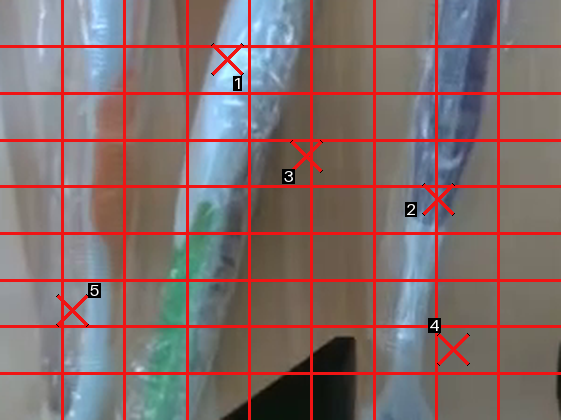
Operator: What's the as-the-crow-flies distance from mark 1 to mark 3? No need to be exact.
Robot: about 23 mm
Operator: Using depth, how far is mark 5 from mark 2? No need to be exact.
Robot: about 85 mm
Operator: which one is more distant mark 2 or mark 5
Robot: mark 5
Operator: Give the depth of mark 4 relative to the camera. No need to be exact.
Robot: about 115 mm
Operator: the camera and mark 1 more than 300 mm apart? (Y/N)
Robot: N
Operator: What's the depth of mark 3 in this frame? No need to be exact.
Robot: about 121 mm
